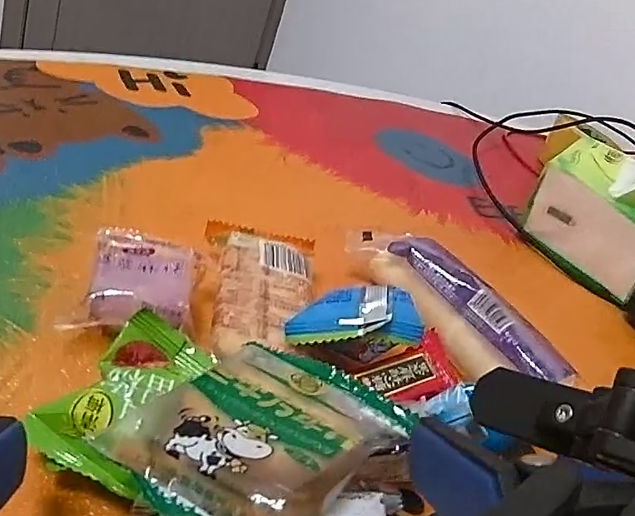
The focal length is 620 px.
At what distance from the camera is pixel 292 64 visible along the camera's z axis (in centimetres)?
185.7

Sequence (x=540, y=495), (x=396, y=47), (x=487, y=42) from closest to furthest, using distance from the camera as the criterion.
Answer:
(x=540, y=495)
(x=487, y=42)
(x=396, y=47)

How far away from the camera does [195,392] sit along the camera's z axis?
0.512ft

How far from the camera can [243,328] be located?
21.1 cm

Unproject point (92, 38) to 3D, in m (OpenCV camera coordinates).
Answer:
(-0.661, -0.675, 1.711)

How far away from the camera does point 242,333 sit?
0.209 m

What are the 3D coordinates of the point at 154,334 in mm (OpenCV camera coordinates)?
(-51, 24, 190)

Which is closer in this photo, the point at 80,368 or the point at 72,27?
the point at 80,368

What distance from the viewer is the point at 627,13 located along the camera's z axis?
87.8 centimetres

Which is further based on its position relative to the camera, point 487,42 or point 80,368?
point 487,42

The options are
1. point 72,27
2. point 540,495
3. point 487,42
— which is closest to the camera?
point 540,495

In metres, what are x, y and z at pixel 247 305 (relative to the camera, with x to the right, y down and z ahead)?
(-0.025, 0.017, 0.222)

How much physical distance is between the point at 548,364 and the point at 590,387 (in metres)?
0.074

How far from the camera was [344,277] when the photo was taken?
0.304 metres

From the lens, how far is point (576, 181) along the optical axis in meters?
0.379

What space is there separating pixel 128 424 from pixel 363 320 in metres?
0.089

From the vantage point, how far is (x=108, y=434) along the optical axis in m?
0.149

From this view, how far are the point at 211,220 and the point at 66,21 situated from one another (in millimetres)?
1665

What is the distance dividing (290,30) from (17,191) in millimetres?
1742

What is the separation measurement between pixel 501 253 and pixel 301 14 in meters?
1.612

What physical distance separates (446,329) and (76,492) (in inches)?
6.73

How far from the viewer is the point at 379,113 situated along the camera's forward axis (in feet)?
1.748

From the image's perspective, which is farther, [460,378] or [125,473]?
[460,378]
